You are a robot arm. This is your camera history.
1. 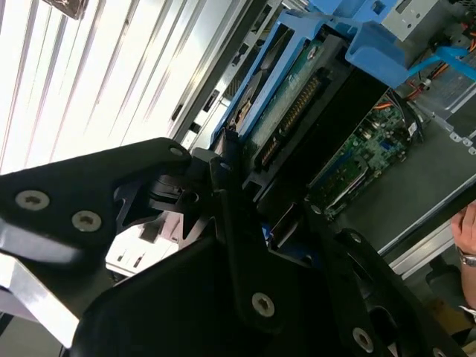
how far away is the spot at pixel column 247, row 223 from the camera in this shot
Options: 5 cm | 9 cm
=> 9 cm
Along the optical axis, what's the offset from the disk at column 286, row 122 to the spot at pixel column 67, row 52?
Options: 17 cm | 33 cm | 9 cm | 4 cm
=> 33 cm
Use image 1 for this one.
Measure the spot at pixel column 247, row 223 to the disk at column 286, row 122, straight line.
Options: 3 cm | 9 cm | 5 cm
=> 5 cm
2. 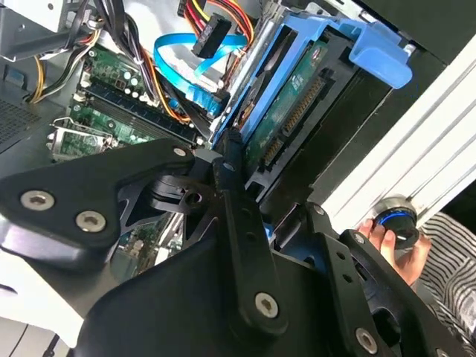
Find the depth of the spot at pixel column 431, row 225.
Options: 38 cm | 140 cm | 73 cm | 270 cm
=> 73 cm
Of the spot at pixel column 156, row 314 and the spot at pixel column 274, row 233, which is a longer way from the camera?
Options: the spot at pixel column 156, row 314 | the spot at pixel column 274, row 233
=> the spot at pixel column 274, row 233
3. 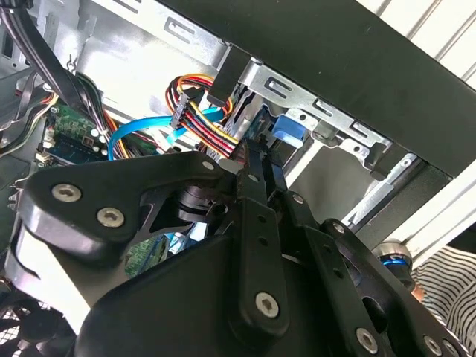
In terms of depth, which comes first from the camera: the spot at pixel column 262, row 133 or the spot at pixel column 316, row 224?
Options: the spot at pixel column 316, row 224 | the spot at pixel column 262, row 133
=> the spot at pixel column 316, row 224
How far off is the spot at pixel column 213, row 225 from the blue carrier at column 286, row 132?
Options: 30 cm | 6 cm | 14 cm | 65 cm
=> 6 cm
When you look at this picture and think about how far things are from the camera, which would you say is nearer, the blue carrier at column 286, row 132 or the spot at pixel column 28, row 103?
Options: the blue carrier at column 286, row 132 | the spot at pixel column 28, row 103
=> the blue carrier at column 286, row 132
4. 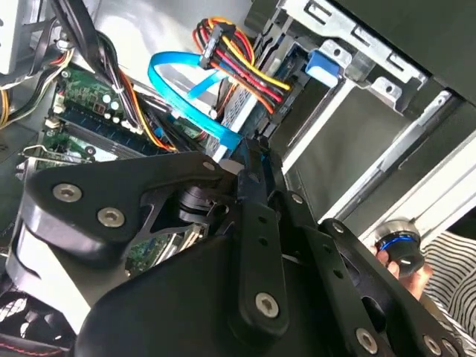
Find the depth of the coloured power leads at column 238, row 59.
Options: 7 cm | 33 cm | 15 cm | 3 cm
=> 15 cm
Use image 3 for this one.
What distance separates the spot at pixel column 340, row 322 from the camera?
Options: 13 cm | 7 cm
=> 7 cm
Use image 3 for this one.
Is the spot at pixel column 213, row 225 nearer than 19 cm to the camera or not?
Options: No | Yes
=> Yes
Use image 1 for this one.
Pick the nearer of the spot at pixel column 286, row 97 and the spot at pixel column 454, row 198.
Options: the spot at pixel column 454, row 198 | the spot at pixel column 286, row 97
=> the spot at pixel column 286, row 97
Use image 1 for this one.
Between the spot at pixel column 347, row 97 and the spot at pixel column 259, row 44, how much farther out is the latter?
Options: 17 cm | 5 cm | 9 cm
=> 17 cm
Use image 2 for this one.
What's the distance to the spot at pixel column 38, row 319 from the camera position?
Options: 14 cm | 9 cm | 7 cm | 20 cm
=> 7 cm
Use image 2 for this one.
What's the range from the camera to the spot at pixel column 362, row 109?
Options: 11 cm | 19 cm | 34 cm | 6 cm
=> 11 cm
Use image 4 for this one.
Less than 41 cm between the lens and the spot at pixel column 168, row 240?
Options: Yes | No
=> Yes
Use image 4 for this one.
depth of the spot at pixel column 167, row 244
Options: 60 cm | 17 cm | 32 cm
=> 32 cm
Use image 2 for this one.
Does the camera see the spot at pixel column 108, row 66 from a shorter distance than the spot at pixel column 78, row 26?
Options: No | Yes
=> No
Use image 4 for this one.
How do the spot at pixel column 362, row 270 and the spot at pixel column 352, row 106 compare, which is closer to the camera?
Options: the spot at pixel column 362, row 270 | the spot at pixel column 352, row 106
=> the spot at pixel column 362, row 270
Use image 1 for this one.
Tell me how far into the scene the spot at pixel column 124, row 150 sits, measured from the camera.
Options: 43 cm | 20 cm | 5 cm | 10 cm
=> 10 cm
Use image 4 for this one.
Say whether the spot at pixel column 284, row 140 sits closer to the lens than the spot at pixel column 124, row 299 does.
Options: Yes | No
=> No
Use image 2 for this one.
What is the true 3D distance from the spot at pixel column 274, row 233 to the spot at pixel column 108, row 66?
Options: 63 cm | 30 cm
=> 30 cm
